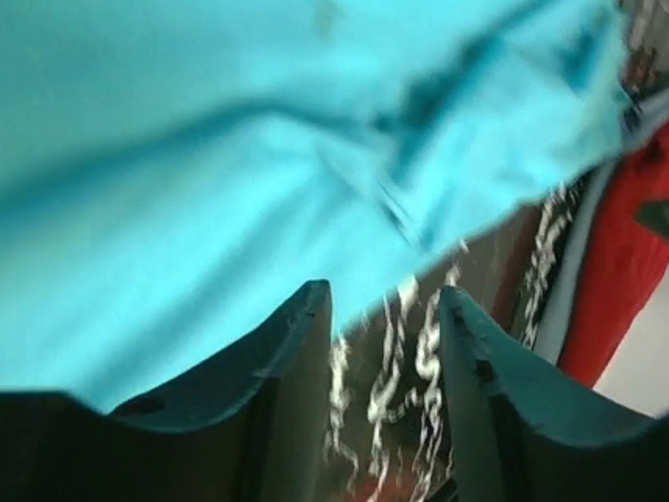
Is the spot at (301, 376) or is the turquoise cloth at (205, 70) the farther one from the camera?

The turquoise cloth at (205, 70).

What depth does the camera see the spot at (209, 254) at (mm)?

About 181 millimeters.

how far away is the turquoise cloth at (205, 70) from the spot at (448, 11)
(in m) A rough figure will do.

About 0.10 meters.

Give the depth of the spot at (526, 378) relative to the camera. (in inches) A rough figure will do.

About 3 inches.

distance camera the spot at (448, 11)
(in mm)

About 204 millimeters.

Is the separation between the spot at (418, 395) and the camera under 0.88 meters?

Yep.

